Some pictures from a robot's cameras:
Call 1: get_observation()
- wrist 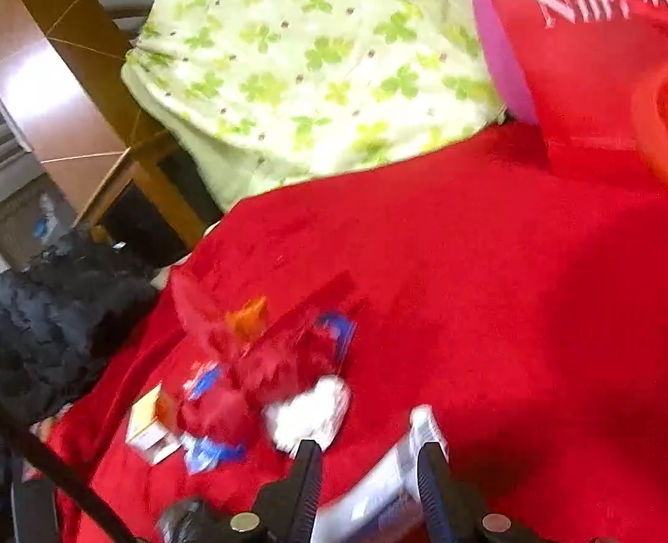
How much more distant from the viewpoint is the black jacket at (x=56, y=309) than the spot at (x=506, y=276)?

13.6 inches

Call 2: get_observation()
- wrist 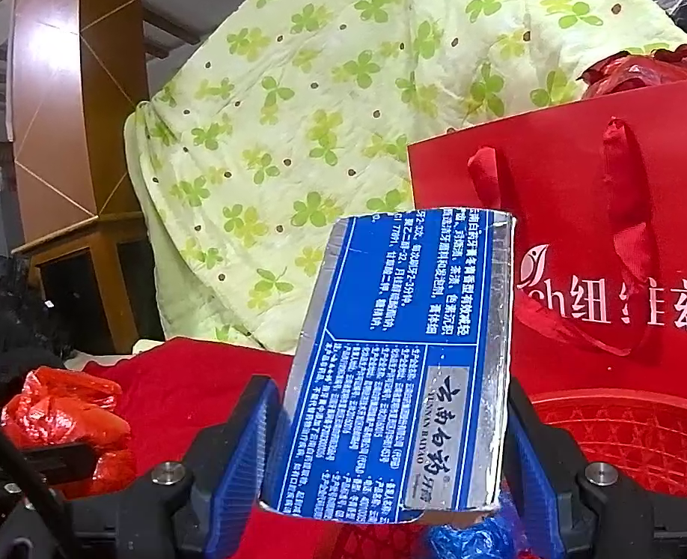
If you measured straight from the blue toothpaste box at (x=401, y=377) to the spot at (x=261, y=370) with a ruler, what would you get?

31.3 inches

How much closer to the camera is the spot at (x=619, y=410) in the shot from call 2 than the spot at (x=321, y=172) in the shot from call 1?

25.4 inches

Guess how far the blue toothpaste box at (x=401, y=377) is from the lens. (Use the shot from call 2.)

4.2 inches

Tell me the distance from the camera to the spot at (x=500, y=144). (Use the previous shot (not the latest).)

20.6 inches

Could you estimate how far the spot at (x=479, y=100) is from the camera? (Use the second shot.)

29.4 inches

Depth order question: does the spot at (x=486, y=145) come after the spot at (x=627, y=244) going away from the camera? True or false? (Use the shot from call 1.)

true

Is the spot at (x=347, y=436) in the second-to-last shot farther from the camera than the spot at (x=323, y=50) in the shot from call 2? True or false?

false

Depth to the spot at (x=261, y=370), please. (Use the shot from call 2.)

34.1 inches

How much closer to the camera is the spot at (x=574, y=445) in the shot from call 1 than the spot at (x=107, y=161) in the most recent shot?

42.0 inches

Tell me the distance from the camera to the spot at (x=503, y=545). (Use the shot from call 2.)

8.0 inches

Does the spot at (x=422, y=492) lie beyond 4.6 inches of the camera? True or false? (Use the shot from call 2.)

false

